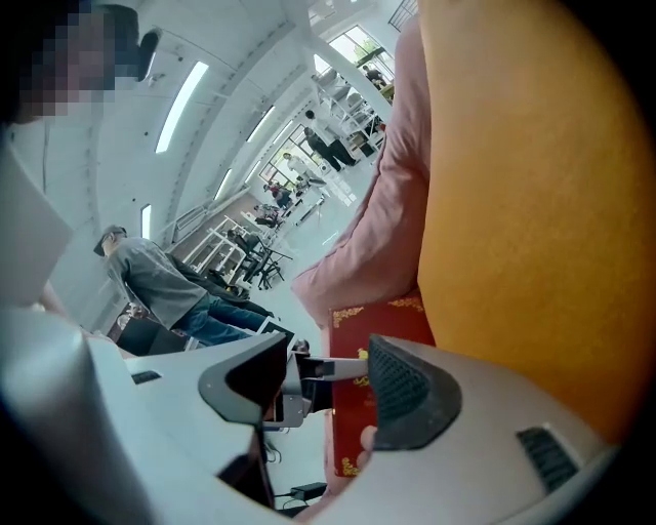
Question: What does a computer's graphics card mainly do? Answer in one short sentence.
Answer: It processes and produces the images shown on the screen.

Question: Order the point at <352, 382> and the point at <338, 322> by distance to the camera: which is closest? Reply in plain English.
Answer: Going with the point at <352, 382>.

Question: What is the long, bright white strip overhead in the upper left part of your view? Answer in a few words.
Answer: A ceiling light

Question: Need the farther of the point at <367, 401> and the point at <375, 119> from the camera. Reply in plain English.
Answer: The point at <375, 119> is more distant.

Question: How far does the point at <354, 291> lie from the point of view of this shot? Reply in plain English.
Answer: Looks like 31.6 centimetres.

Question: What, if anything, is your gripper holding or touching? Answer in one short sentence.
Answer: A flat red item with gold corner decorations, like a book or folder, appears to be at my gripper's jaws.

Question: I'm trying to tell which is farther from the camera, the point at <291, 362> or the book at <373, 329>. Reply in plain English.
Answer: Probably the book at <373, 329>.

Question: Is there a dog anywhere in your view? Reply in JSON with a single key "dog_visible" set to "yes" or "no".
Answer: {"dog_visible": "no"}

